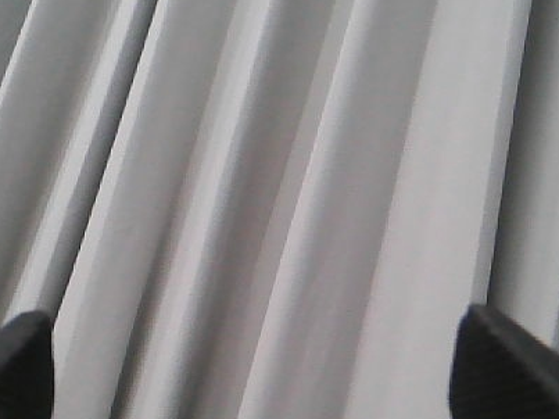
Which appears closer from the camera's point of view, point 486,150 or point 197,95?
point 486,150

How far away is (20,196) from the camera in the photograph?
822 mm

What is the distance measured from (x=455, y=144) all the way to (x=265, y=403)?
0.335 meters

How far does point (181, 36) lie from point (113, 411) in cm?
43.6

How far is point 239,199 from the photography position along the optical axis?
2.487 feet

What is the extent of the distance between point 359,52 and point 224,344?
1.166 ft

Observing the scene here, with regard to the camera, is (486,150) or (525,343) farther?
(486,150)

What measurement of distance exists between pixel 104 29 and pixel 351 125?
34.7 centimetres

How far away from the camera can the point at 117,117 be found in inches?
31.86

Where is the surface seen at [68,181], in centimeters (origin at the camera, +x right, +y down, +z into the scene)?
(-24.7, -3.3, 79.2)

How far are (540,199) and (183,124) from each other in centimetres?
40.3

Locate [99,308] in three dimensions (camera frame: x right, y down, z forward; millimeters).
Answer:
(-198, 108, 749)

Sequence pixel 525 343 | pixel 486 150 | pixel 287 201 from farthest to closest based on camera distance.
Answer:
pixel 287 201, pixel 486 150, pixel 525 343

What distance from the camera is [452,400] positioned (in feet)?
0.393

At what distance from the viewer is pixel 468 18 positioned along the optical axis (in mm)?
735

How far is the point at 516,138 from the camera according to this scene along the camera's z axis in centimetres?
74.4

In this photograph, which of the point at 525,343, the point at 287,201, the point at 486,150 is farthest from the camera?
the point at 287,201

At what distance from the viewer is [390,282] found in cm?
74.6

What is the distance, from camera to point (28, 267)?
809mm

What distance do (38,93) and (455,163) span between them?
505 mm

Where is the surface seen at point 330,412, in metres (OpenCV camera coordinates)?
(0.054, 0.215, 0.741)

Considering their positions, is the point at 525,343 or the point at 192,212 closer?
the point at 525,343

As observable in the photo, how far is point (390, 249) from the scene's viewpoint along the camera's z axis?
75.3cm
